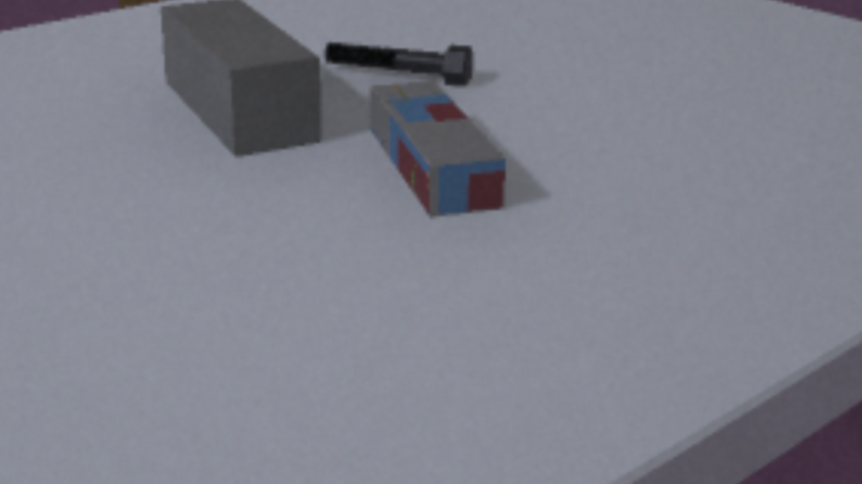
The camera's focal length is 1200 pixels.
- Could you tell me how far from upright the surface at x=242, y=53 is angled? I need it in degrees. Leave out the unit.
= 89
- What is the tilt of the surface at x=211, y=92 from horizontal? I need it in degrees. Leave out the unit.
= 90
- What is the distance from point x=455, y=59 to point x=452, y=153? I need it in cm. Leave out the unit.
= 14.4
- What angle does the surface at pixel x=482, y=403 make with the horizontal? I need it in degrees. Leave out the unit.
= 0
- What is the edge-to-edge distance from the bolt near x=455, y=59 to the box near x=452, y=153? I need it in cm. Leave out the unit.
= 5.2
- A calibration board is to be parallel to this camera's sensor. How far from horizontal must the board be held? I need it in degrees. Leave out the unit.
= 63
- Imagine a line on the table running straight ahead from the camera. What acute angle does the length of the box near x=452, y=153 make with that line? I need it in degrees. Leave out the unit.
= 17
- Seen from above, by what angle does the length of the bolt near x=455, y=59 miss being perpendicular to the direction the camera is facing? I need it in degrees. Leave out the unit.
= 16
